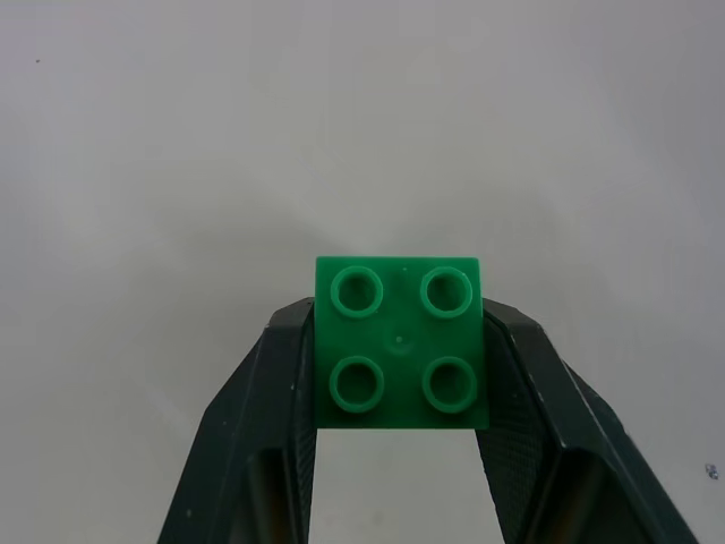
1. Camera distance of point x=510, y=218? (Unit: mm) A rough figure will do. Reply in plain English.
I'd say 128mm.
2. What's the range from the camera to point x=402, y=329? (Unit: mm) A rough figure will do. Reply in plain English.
Looks like 82mm.
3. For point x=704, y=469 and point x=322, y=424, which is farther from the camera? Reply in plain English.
Point x=704, y=469 sits farther back.
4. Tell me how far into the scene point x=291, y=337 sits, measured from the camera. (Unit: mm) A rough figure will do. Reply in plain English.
Close to 75mm.
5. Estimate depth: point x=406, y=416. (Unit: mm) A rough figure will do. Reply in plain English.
It's 78mm away.
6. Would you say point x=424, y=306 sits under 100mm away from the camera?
Yes.
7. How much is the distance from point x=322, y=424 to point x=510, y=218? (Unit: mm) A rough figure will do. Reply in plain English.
~82mm
